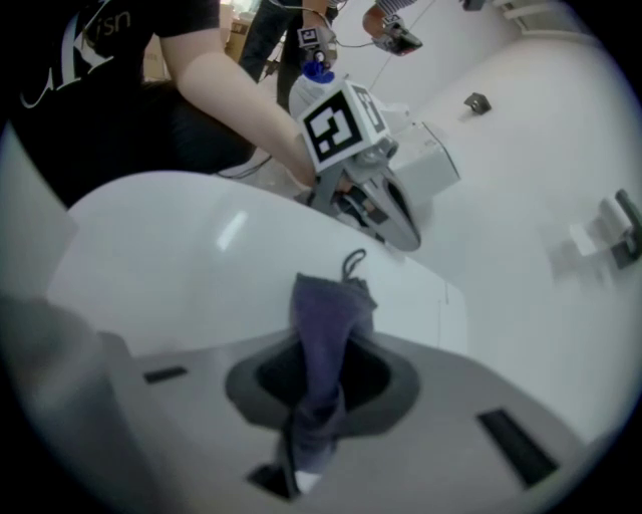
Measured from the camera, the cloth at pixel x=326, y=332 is 87 mm away.
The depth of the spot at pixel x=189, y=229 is 82 mm.
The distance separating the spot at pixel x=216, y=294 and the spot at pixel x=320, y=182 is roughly 140 mm.
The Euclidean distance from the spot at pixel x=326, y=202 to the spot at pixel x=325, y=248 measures 61 mm.
